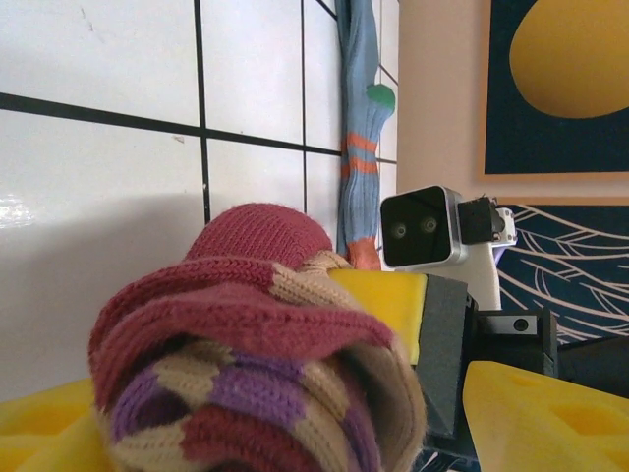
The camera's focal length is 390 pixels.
Input: Compute the depth of the spot at pixel (222, 27) in camera coordinates. (in inches) Reply in plain English.
Output: It's roughly 6.6 inches from the lens.
Input: Compute the depth of the spot at pixel (175, 32) in camera coordinates. (in inches) Reply in plain English.
Output: It's roughly 5.6 inches from the lens.
Input: Compute the depth of the spot at pixel (374, 175) in camera coordinates. (in inches) Reply in plain English.
Output: It's roughly 14.3 inches from the lens.
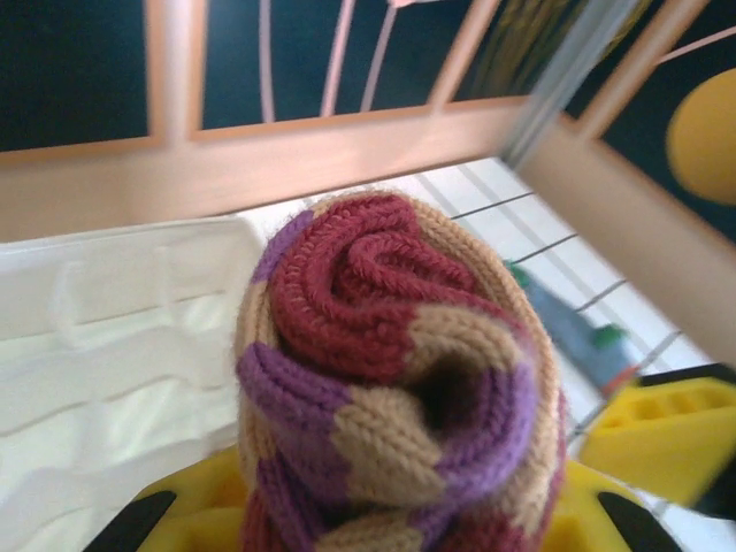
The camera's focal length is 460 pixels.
Input: Compute the depth of the spot at pixel (104, 510) in camera coordinates. (in inches) Reply in plain English.
Output: It's roughly 12.1 inches from the lens.
Input: Compute the depth of the spot at pixel (196, 144) in camera coordinates. (in inches) Reply in plain English.
Output: It's roughly 16.7 inches from the lens.
Input: Compute the depth of the spot at pixel (592, 335) in camera coordinates. (in inches) Reply in plain English.
Output: It's roughly 22.3 inches from the lens.
